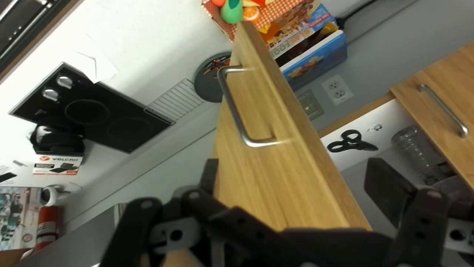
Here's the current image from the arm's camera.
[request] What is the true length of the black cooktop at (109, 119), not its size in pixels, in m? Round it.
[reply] End to end, the black cooktop at (109, 119) spans about 0.48 m.
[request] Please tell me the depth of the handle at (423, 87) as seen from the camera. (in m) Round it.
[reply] The depth of the handle at (423, 87) is 0.47 m.
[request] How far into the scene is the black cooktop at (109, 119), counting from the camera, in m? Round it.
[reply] The camera's distance to the black cooktop at (109, 119) comes out to 1.06 m.
